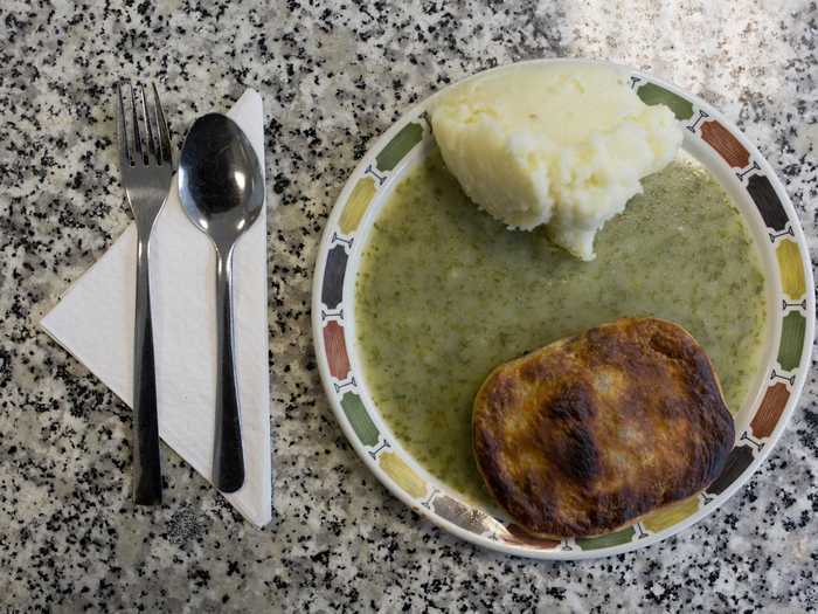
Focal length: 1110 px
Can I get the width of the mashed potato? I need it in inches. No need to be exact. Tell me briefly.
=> It measures about 4 inches.
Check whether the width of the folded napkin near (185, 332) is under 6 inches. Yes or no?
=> yes
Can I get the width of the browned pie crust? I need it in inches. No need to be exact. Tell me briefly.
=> Something like 4 inches.
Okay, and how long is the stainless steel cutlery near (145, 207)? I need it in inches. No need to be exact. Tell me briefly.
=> close to 8 inches
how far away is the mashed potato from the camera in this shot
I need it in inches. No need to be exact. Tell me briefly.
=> I'd estimate 20 inches.
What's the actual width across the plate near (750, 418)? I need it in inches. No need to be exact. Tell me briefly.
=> 10 inches or so.
